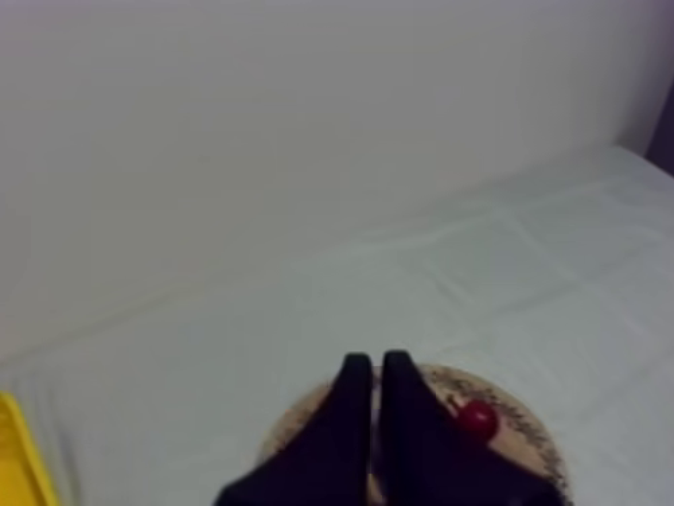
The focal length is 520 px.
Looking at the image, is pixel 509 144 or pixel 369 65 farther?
pixel 509 144

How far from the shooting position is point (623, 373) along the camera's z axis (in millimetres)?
608

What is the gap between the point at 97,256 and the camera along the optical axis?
1.891 ft

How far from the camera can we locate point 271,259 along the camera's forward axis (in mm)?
730

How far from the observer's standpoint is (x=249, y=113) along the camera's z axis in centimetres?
58.8

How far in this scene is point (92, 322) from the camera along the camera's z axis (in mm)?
616

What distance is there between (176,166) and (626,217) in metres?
0.813

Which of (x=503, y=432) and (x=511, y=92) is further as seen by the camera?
(x=511, y=92)

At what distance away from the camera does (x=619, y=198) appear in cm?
95.0

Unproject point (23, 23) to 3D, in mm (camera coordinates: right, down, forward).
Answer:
(-298, -214, 389)

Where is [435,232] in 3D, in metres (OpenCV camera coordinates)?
(0.155, -0.033, 0.816)

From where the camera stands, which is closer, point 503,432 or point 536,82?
point 503,432

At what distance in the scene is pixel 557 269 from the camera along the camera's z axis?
767 millimetres

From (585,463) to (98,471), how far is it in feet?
1.761

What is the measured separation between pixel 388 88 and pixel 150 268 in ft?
1.277

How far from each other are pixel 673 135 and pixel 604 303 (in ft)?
3.178

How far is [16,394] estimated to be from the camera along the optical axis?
53.2cm

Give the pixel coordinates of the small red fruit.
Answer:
[476,421]
